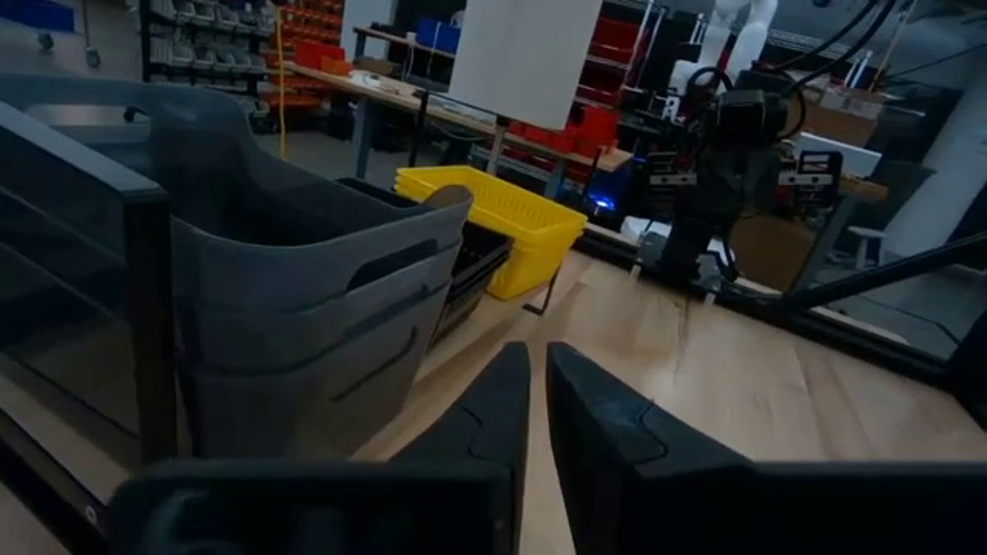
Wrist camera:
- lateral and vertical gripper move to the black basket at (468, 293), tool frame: left 3.1 cm / down 6.6 cm
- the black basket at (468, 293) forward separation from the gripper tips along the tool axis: 21.5 cm
